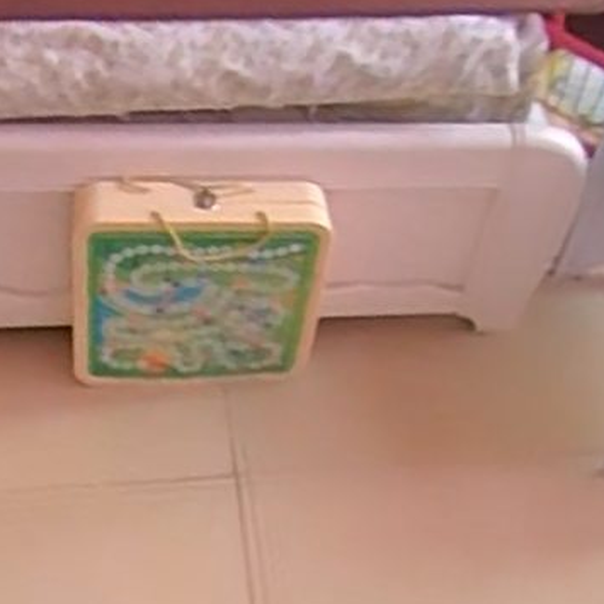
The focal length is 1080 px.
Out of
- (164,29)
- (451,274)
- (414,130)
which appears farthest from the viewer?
(451,274)

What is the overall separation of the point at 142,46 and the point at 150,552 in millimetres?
601

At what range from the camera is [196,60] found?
125.1cm

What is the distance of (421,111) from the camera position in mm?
1369

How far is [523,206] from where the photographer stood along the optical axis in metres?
1.447

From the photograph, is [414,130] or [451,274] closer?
[414,130]

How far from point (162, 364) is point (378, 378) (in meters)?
0.307

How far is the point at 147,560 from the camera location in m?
1.312

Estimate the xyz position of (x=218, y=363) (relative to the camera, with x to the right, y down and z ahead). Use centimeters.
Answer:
(-11.2, 8.2, 145.8)

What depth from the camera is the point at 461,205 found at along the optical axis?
142.6 centimetres

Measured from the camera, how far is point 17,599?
125.6 centimetres

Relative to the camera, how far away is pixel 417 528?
139.5 centimetres

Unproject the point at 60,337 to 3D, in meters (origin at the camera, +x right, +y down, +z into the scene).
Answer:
(-0.326, 0.048, 1.460)

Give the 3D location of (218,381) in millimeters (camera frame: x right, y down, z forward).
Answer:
(-113, 108, 1470)

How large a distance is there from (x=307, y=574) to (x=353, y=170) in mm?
496

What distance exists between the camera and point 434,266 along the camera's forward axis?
1.523 meters

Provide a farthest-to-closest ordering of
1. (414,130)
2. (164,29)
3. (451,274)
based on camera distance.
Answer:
(451,274) > (414,130) > (164,29)

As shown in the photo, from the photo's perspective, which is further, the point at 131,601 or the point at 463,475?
the point at 463,475

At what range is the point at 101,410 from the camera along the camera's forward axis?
1.427m

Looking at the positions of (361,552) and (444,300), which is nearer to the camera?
(361,552)

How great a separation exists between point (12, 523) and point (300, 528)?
0.352 m

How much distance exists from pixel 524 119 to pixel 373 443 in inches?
18.80

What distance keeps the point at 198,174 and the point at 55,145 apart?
0.578 feet
